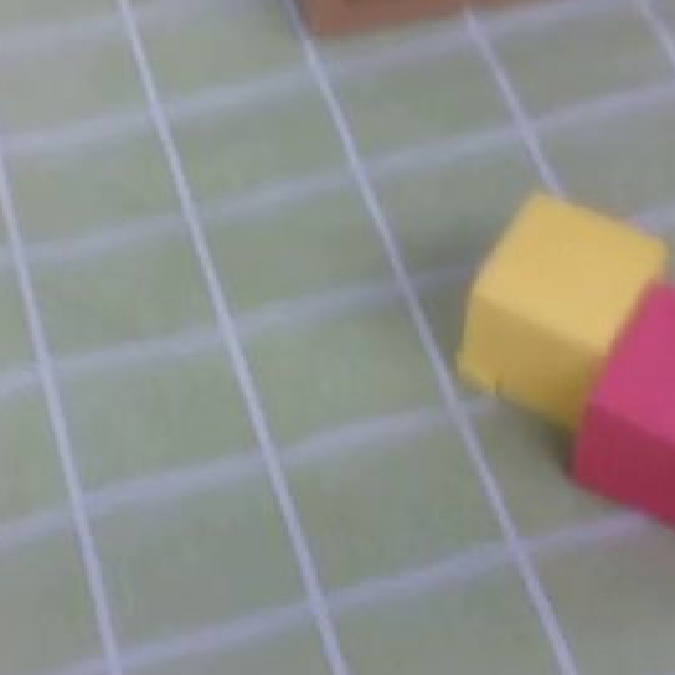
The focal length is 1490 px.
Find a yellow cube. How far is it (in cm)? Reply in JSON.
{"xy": [554, 294], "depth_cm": 35.0}
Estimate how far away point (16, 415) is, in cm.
38.4
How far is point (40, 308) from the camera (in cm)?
40.2
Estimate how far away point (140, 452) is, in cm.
37.5
